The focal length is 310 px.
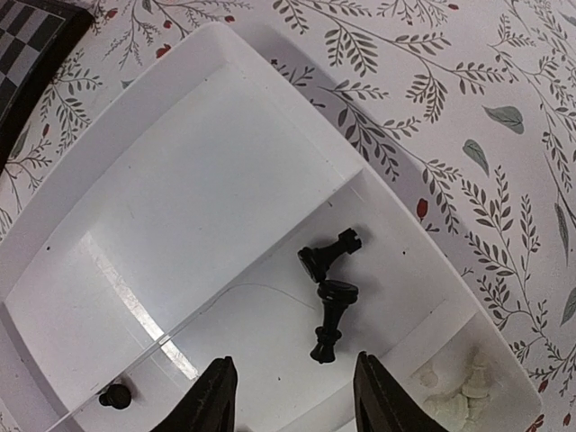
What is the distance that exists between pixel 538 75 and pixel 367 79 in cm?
13.5

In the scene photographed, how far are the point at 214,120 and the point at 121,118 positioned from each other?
50 mm

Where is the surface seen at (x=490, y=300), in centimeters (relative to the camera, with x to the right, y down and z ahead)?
(11.2, 4.8, 14.1)

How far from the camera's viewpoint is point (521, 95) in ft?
0.495

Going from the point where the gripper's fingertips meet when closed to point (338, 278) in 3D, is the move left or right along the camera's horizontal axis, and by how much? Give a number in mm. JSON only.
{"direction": "right", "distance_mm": 23}

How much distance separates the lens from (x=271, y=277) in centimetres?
14.7

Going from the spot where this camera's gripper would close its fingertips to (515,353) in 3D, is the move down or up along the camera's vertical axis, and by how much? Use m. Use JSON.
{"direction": "down", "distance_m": 0.031}

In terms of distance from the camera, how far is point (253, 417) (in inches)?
5.50

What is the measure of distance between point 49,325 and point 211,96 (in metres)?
0.182

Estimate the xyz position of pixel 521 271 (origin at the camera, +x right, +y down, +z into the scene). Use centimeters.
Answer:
(13.5, 3.4, 14.1)

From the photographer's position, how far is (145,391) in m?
0.144

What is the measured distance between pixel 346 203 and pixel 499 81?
13.4 centimetres

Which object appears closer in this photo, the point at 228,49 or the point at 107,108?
the point at 107,108

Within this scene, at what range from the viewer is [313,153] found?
0.151 metres

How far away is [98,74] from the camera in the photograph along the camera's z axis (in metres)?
0.169

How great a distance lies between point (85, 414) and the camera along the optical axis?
144 mm

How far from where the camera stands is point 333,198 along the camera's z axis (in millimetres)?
149

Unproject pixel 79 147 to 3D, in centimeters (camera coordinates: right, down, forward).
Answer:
(-10.6, -3.4, 12.8)

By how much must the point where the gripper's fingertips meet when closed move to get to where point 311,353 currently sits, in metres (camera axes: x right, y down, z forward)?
(0.010, 0.015, 0.044)

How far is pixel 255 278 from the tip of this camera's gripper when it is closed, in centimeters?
6.0

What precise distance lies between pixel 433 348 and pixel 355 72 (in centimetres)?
14.7

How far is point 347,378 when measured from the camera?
0.139 m

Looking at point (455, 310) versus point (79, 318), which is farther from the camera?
point (79, 318)

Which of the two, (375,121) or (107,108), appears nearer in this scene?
(107,108)

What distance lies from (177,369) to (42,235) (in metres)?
0.119
